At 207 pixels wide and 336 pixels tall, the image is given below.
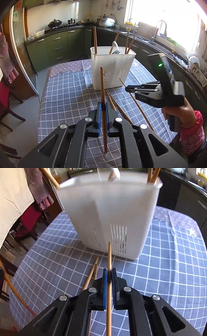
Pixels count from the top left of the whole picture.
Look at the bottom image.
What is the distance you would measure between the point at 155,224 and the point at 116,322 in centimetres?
27.4

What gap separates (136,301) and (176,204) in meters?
1.063

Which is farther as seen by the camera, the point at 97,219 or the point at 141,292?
the point at 141,292

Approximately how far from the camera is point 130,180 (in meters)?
0.102

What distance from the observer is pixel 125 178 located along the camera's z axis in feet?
0.340

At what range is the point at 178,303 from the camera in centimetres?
12.1

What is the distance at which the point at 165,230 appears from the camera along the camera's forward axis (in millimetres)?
222

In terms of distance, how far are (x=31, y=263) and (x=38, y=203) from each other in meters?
1.080

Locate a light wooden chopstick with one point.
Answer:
[109,258]

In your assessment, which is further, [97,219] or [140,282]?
[140,282]

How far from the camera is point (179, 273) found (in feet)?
0.503

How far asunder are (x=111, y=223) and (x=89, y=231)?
0.177ft

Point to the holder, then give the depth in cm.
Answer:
[109, 210], 10.5 cm

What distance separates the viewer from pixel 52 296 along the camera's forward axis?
17.5cm

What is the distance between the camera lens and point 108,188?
78 millimetres

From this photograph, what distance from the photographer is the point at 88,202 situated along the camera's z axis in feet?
0.344

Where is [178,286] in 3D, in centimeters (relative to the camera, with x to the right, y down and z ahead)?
(15.7, 7.6, 14.0)

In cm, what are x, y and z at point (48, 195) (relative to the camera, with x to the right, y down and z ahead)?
(-71.9, -70.9, 87.1)
